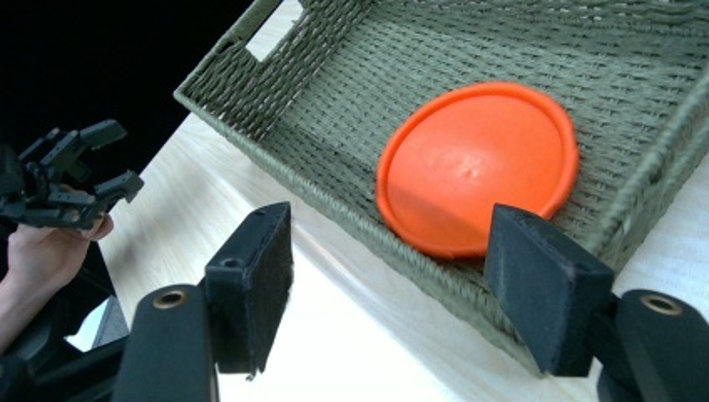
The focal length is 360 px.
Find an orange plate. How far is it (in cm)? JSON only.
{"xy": [480, 151], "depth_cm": 27.6}
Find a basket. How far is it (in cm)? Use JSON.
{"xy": [308, 106], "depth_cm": 43.7}
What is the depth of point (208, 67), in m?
0.375
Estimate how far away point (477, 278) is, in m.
0.250
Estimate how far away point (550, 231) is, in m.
0.081
